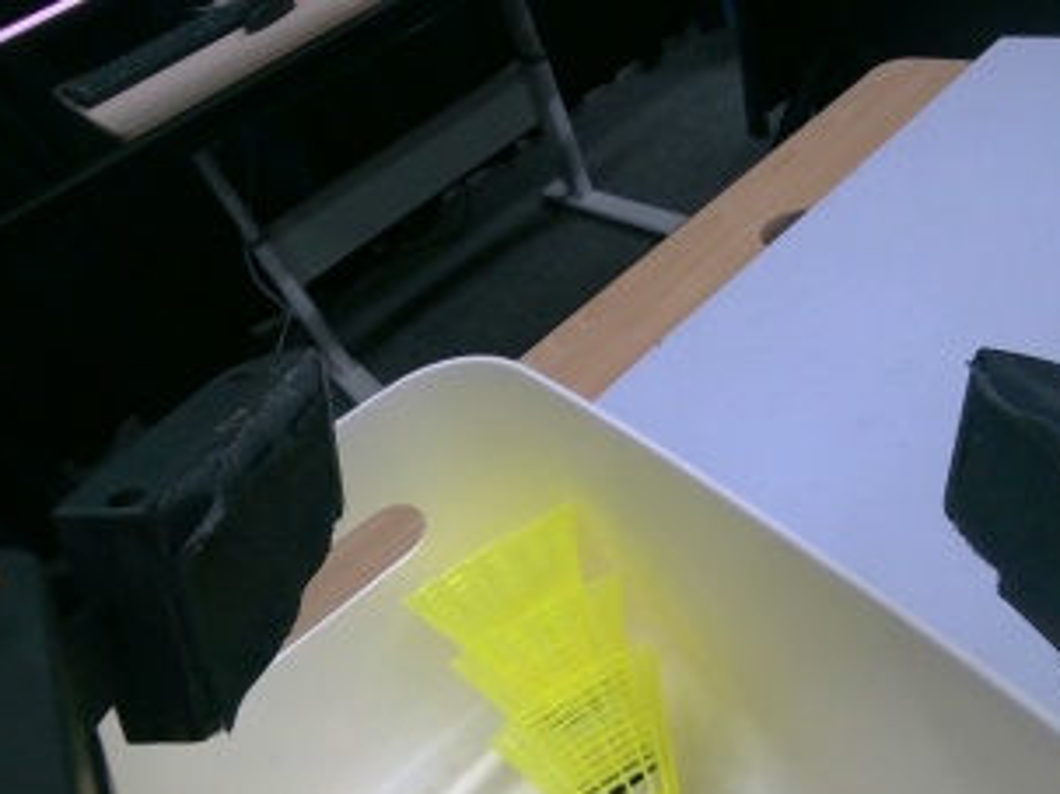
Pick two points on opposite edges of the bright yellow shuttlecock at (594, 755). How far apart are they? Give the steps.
Physical size ≈ 4.8 cm
Opposite edges: (520, 771), (668, 741)
Size in the image = √((668 − 520)² + (771 − 741)²) = 151 px
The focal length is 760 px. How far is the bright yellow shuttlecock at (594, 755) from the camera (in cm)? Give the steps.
Depth = focal length × physical size ÷ size in the image = 760 × 4.8 ÷ 151 = 24.2 cm
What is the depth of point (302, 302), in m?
1.56
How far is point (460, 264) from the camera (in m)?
1.96
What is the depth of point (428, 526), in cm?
27.0
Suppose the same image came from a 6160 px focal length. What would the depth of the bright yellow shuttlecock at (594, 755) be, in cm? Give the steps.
Depth = focal length × physical size ÷ size in the image = 6160 × 4.8 ÷ 151 = 195.8 cm
